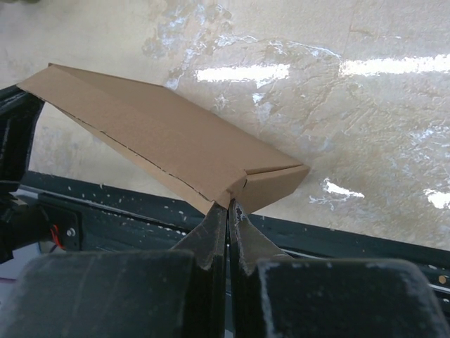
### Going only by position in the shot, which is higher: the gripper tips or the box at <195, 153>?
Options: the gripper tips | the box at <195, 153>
the box at <195, 153>

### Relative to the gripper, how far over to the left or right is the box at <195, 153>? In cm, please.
left by 1.9 centimetres

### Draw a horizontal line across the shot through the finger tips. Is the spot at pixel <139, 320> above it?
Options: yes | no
no

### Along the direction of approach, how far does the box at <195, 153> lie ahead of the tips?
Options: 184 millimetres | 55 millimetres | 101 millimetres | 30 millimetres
30 millimetres

